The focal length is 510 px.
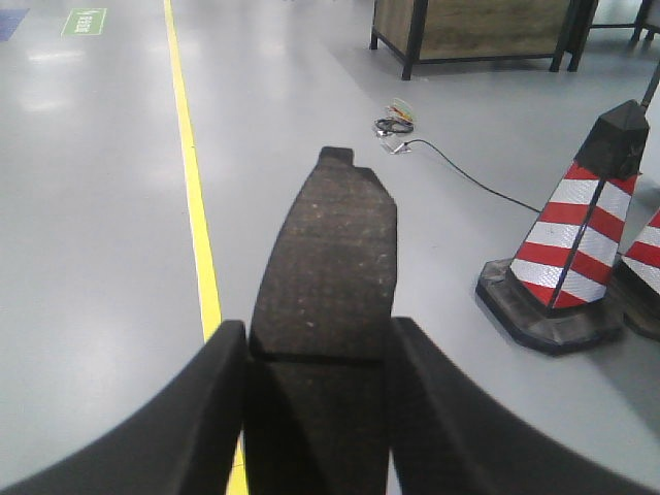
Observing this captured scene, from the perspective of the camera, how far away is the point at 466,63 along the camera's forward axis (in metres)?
3.44

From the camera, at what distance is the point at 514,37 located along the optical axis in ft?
10.35

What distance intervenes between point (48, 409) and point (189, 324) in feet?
1.29

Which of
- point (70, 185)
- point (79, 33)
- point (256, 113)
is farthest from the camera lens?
point (79, 33)

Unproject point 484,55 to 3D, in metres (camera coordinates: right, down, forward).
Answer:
(1.038, -1.061, 3.175)

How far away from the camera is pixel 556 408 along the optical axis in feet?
4.23

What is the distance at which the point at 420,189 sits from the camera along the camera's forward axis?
83.42 inches

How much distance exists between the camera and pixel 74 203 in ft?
6.31

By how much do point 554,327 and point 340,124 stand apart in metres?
1.52

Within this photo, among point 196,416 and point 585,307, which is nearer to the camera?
point 196,416

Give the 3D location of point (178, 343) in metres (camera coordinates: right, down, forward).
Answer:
(-0.378, 0.324, 1.395)

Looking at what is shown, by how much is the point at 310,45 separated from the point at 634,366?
9.555 feet

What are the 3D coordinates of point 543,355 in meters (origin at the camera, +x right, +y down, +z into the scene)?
(0.633, 0.362, 1.427)

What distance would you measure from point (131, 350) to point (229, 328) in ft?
4.53

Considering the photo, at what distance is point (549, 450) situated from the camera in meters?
0.07

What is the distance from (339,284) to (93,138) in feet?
8.17

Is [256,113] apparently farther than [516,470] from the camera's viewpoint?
Yes

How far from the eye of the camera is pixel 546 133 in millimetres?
2601

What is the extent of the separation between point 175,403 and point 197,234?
1.75m

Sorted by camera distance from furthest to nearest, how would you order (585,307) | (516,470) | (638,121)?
(585,307) > (638,121) > (516,470)

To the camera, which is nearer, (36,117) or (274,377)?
(274,377)

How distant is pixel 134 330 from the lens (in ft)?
4.68

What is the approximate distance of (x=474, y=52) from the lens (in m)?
3.15
